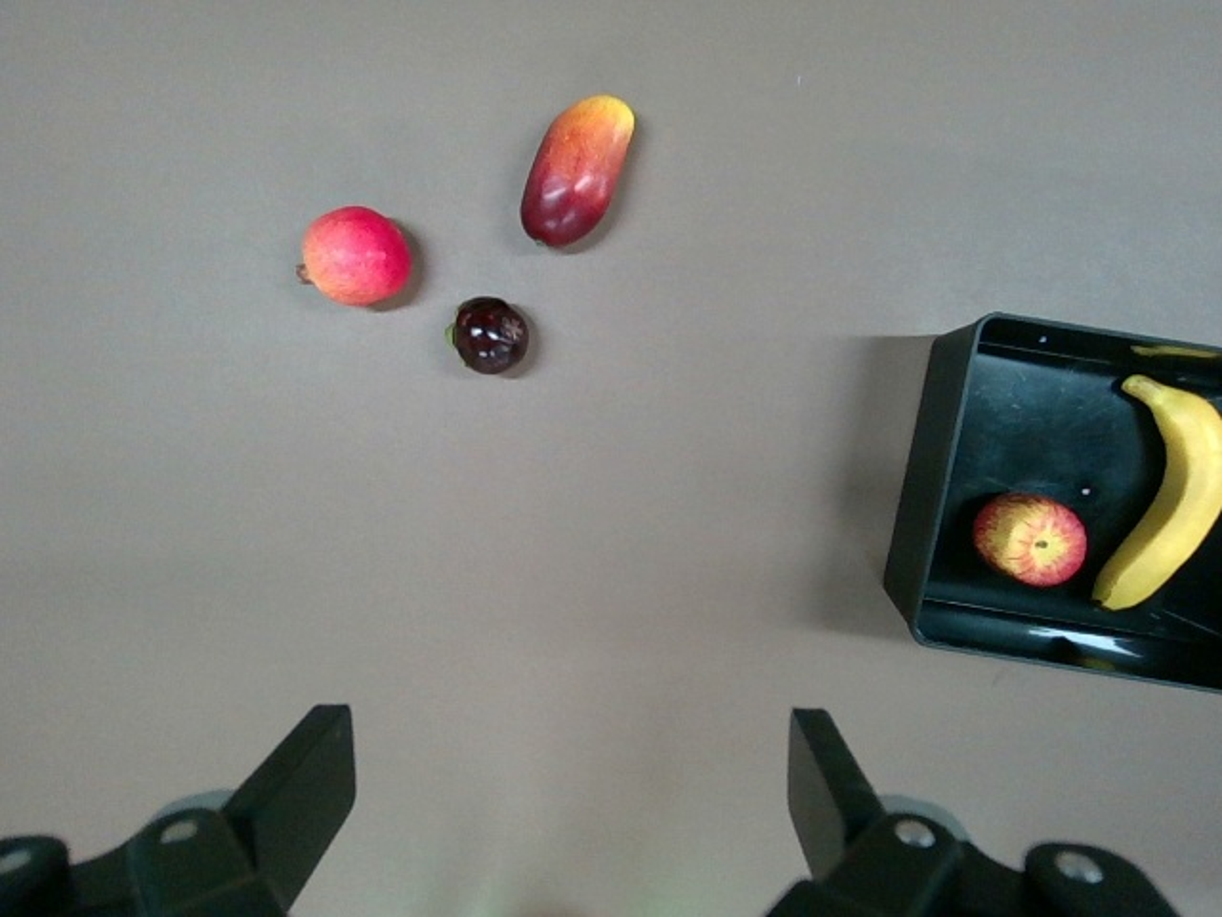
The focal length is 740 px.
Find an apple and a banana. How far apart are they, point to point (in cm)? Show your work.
Apple: at (1028, 535), depth ≈ 55.8 cm
Banana: at (1186, 507), depth ≈ 57.7 cm
Difference in the image plane ≈ 13.8 cm
Depth difference = 57.7 − 55.8 = 1.9 cm
Total distance = √(difference in the image plane² + depth difference²) = √(13.8² + 1.9²) = 13.9 cm
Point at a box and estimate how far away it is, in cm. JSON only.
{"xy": [1024, 405], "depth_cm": 61.0}
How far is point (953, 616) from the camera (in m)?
0.628
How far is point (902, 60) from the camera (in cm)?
57.9
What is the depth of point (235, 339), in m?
0.631
